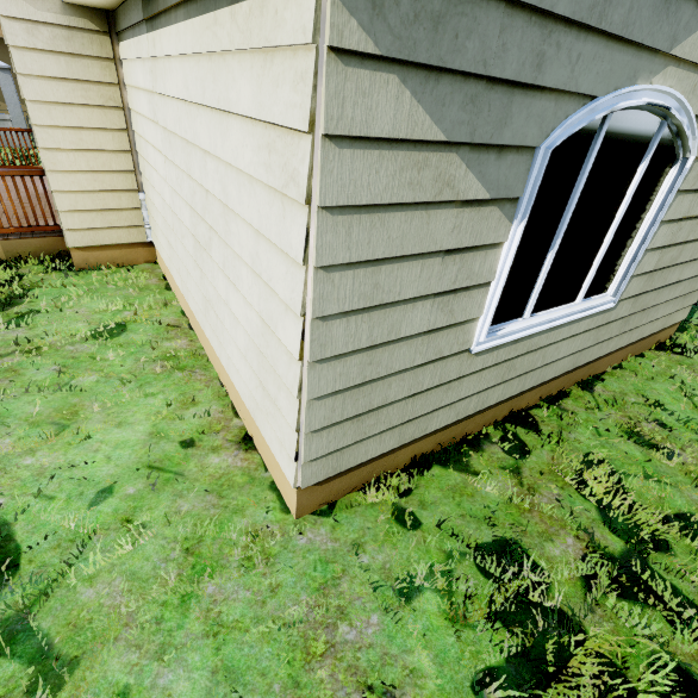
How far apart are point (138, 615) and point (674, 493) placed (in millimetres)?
4012

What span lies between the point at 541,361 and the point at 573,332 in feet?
1.35

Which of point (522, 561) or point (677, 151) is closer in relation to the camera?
point (522, 561)

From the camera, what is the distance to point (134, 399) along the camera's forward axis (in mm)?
3431

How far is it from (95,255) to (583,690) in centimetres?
675

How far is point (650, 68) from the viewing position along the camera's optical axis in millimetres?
2162

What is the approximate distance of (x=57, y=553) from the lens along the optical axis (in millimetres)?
2293

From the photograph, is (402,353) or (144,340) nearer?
(402,353)

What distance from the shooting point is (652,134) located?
8.58ft

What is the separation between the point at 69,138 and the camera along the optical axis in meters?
4.66

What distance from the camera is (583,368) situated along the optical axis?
425 centimetres

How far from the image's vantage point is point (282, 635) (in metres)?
2.08

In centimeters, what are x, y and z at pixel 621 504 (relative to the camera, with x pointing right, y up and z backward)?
(214, -122, -306)

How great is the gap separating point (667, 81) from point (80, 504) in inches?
181

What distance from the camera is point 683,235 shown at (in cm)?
373

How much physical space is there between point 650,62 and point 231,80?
2.29 meters

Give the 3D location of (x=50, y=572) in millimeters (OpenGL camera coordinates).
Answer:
(-1740, -1300, -2204)

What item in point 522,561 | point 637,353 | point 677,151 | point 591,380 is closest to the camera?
point 522,561

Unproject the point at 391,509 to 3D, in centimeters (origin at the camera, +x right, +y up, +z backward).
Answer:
(31, -117, -280)

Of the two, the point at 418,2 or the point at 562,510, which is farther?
the point at 562,510

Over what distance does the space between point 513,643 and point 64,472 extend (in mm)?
3142

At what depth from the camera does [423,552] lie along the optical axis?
2561 millimetres

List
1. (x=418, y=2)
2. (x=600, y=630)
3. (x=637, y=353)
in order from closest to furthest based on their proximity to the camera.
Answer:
(x=418, y=2)
(x=600, y=630)
(x=637, y=353)
